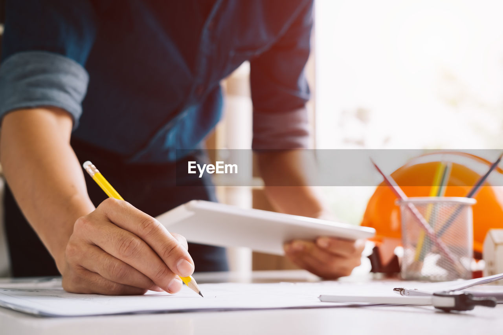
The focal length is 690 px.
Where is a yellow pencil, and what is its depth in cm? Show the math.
Pixel: (117, 195)
Endpoints: (85, 161), (201, 296)
Span in pixels = √((201 − 85)² + (296 − 161)²) = 178 px
Physical span ≈ 16.2 cm
Depth = focal length × physical span ÷ span in pixels = 690 × 16.2 ÷ 178 = 62.8 cm
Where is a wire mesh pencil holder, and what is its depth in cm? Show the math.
Pixel: (444, 242)
Endpoints: (433, 280), (441, 196)
Span in pixels = √((441 − 433)² + (280 − 196)²) = 84 px
Physical span ≈ 9.7 cm
Depth = focal length × physical span ÷ span in pixels = 690 × 9.7 ÷ 84 = 79.7 cm
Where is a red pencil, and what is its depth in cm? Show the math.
Pixel: (420, 220)
Endpoints: (371, 158), (461, 272)
Span in pixels = √((461 − 371)² + (272 − 158)²) = 145 px
Physical span ≈ 16.8 cm
Depth = focal length × physical span ÷ span in pixels = 690 × 16.8 ÷ 145 = 79.9 cm
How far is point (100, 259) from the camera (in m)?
0.59
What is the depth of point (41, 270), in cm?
98.4
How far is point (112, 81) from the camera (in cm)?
94.6
